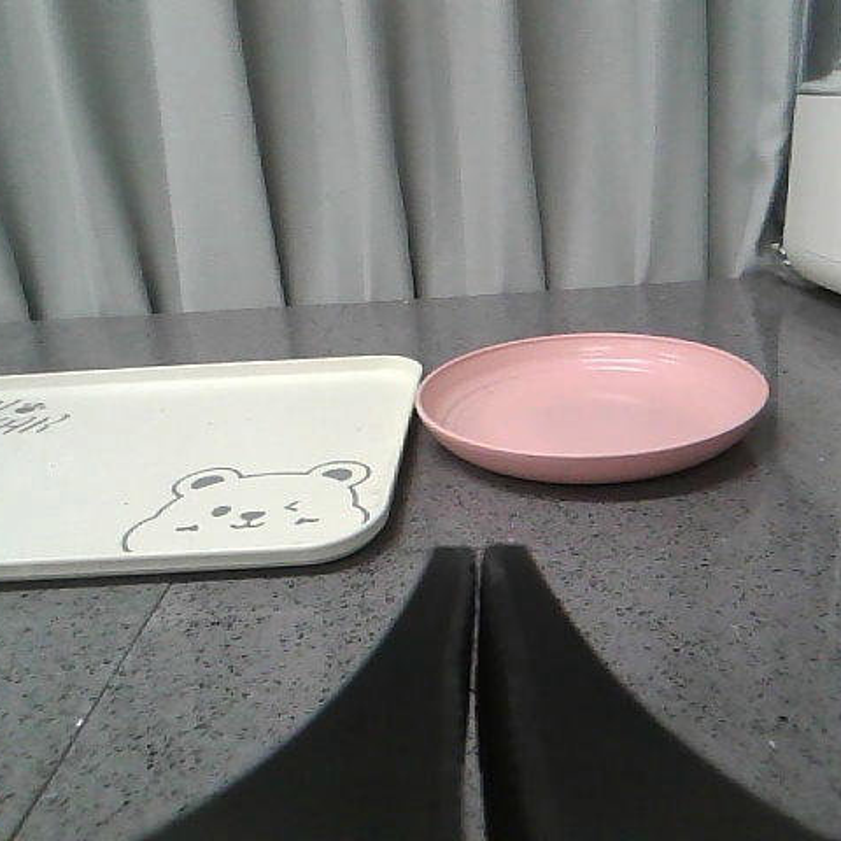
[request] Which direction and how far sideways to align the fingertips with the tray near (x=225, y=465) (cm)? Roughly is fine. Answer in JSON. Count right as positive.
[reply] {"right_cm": -14}
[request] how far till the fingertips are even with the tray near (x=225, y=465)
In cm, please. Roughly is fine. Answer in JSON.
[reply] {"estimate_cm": 34}
